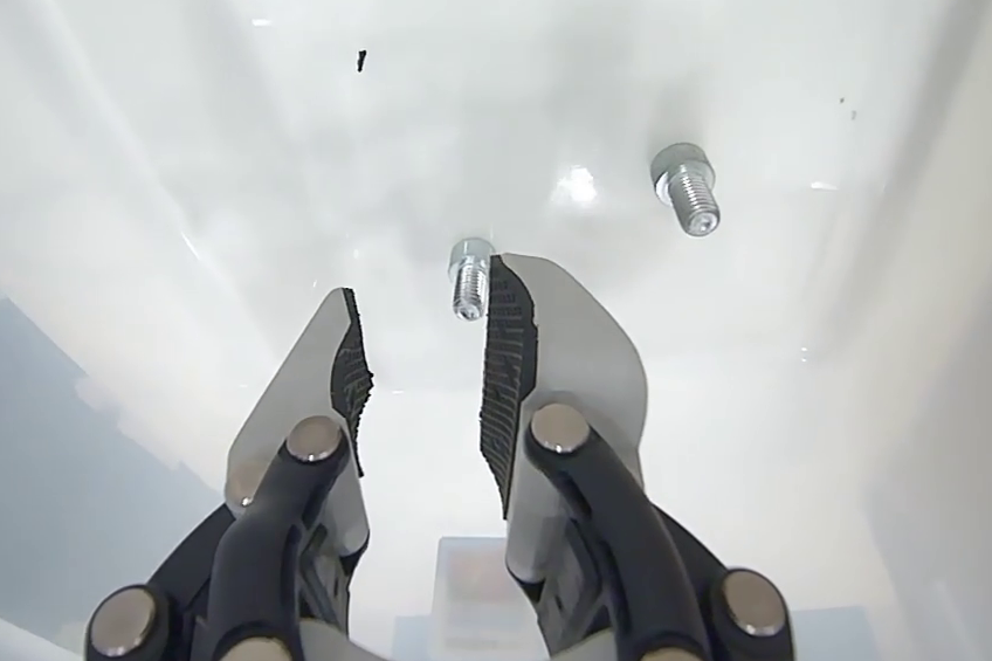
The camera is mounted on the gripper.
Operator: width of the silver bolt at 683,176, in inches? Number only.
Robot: 0.5
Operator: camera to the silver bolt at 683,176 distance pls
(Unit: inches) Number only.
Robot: 4.6
